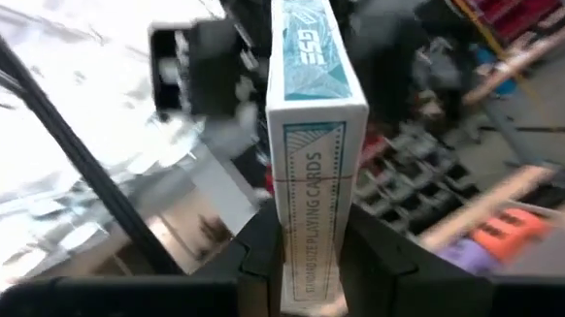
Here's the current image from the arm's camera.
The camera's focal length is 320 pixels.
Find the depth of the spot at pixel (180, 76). ~0.20 meters
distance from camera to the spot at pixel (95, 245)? ~4.06 meters
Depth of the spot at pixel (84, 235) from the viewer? ~3.89 meters
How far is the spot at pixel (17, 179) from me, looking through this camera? ~3.11 meters
